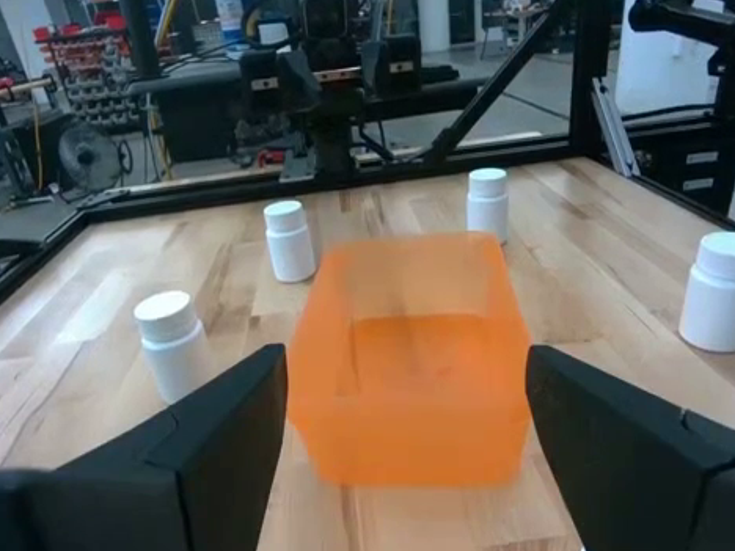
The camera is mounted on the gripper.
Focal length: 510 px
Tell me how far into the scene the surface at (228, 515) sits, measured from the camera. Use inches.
2.9 inches.

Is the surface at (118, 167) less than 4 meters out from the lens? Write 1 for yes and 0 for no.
1

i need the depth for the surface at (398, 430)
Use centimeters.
25.2 centimeters.

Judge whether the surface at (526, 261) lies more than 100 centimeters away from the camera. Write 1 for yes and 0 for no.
0

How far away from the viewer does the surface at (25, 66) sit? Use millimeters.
3286 millimeters.

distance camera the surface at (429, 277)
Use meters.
0.399 meters.

